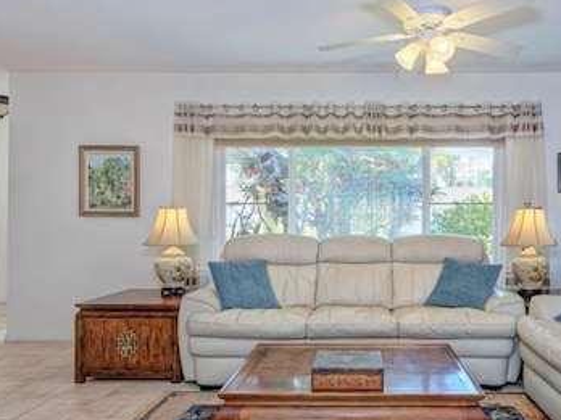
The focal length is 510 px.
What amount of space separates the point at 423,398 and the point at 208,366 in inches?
70.1

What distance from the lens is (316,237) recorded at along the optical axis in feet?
15.2

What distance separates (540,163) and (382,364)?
2.78 meters

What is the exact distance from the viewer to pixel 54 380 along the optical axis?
3.75 metres

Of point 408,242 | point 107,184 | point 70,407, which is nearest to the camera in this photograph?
point 70,407

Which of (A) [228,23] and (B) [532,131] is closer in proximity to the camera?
(A) [228,23]

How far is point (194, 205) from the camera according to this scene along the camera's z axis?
4607 millimetres

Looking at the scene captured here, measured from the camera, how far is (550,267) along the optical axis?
13.6 ft

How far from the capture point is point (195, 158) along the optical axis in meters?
4.63

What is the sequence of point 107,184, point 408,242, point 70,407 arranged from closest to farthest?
1. point 70,407
2. point 408,242
3. point 107,184

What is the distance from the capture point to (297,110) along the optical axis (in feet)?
14.7

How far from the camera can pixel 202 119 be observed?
462 centimetres

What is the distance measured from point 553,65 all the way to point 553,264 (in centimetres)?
172

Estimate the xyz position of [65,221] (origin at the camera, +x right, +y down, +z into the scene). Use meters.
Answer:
(-1.90, 0.11, 4.89)

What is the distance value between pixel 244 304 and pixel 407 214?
5.77ft

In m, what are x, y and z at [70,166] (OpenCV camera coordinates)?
(-1.85, -0.38, 4.90)

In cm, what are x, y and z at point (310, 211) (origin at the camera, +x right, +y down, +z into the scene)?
(29, 2, 464)

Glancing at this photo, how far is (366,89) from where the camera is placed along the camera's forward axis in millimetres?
4461

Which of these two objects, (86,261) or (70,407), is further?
(86,261)

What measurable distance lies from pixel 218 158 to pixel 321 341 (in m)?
2.19

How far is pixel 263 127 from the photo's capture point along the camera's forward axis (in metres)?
4.53

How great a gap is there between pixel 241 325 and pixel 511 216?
2.52 meters

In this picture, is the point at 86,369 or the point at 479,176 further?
the point at 479,176
